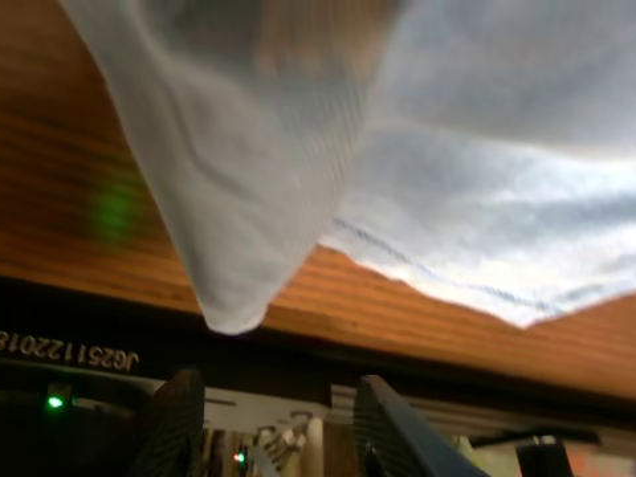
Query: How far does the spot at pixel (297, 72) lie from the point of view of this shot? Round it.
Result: 0.08 m
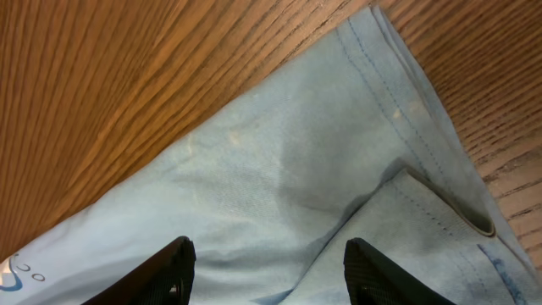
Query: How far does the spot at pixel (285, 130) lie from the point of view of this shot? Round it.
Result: 0.16 m
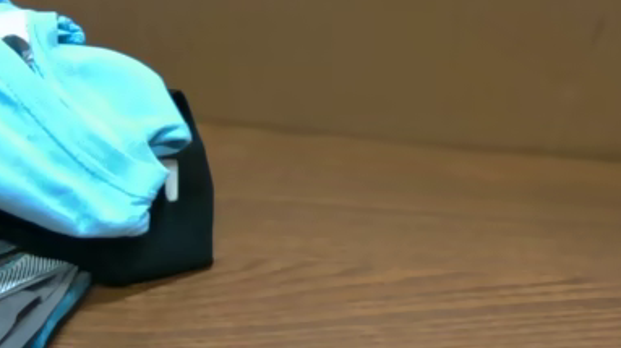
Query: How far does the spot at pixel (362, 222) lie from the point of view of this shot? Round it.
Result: 0.46 m
